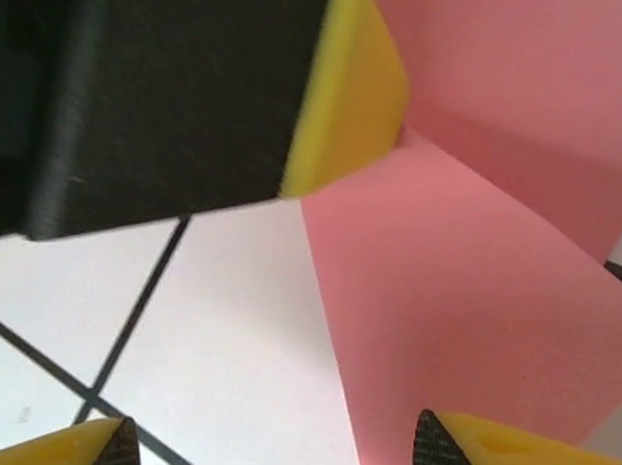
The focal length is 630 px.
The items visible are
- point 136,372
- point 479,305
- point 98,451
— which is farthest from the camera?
point 136,372

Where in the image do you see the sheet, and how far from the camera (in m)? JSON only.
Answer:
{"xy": [548, 41], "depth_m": 0.171}

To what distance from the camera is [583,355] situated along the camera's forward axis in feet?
0.506

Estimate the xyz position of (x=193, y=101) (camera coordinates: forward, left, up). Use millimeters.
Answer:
(82, 16, 17)

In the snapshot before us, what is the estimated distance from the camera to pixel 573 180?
0.532ft

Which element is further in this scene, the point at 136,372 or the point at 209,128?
the point at 136,372

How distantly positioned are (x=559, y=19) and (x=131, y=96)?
135 mm

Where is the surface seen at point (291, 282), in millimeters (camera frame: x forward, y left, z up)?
(178, 6, -14)

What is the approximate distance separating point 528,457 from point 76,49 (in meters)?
0.074

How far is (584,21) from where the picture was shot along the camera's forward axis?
0.554ft

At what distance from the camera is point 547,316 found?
0.158 metres

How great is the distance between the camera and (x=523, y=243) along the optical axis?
0.532 ft

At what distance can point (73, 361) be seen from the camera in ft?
0.630

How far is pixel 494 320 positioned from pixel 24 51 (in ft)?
0.413

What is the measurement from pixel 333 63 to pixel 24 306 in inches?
6.19

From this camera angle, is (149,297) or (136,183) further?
(149,297)

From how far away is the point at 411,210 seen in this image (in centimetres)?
17.1

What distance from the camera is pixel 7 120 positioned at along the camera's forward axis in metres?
0.080
